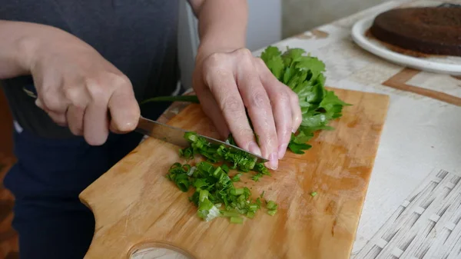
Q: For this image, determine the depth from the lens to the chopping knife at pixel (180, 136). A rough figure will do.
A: The chopping knife at pixel (180, 136) sits about 639 mm away.
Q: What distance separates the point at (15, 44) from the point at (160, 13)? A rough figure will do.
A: It's about 236 mm.
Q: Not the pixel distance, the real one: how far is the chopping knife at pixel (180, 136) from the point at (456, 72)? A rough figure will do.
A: That's roughly 390 mm.
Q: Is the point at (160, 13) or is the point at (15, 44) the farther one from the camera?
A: The point at (160, 13) is deeper.
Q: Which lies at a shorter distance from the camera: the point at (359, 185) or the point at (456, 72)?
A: It's the point at (359, 185).
